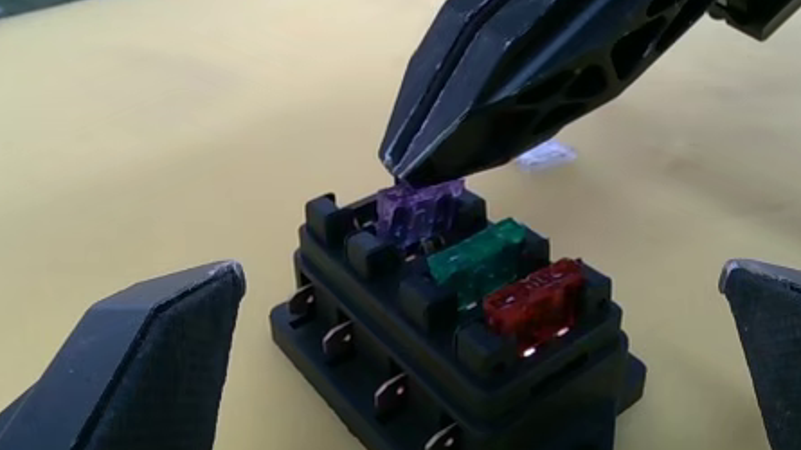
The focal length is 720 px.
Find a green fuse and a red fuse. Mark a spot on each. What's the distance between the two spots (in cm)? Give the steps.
Green fuse: at (479, 258), depth ≈ 12.8 cm
Red fuse: at (537, 303), depth ≈ 12.2 cm
Gap across the image ≈ 1.2 cm
Depth gap = 12.8 - 12.2 = 0.6 cm
Total distance = √(gap across the image² + depth gap²) = √(1.2² + 0.6²) = 1.3 cm
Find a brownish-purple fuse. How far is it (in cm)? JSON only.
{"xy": [427, 213], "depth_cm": 14.2}
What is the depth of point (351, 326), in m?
0.14
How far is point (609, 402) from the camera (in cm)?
13.8
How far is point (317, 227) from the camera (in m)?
0.15
